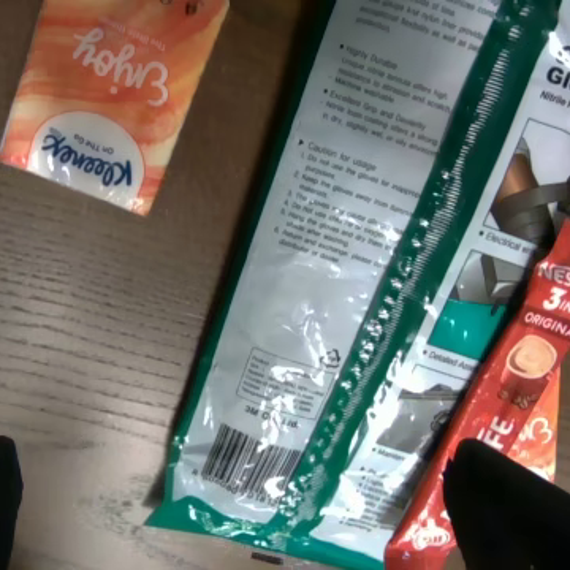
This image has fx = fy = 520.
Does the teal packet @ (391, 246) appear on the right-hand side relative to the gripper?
yep
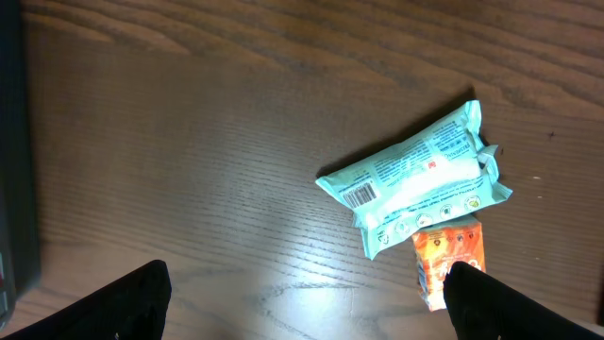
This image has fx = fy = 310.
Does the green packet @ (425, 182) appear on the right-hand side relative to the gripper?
yep
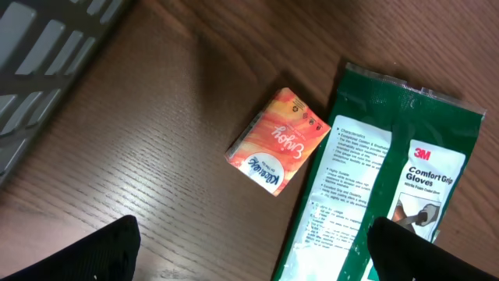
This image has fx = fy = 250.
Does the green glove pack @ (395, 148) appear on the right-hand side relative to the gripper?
yep
